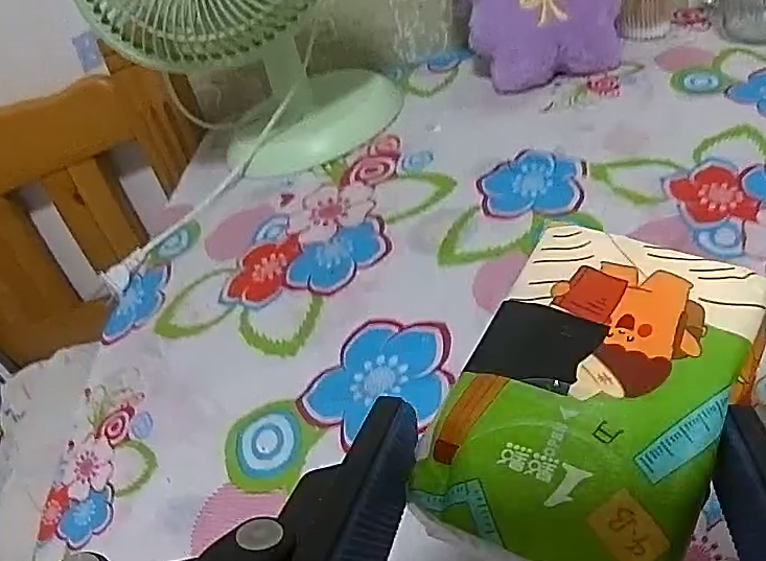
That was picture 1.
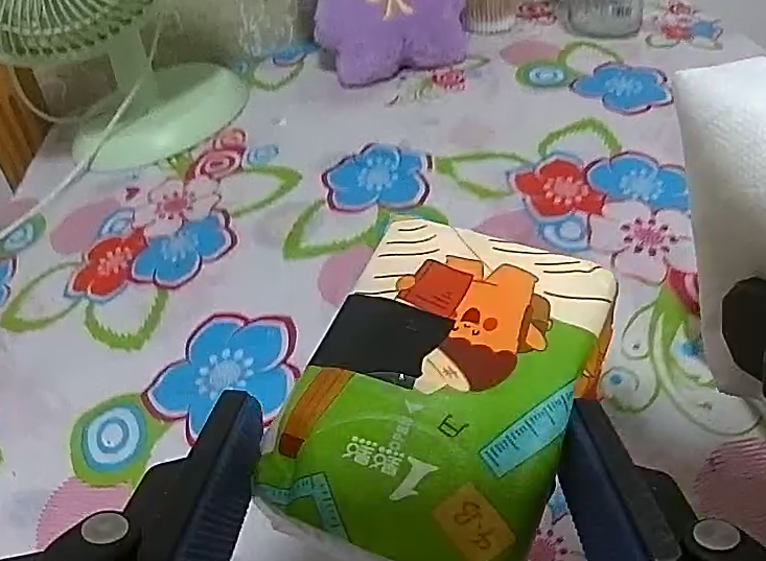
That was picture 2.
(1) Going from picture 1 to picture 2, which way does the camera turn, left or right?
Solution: right
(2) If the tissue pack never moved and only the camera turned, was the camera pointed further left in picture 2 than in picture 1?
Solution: no
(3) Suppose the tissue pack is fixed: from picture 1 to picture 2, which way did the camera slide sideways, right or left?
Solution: right
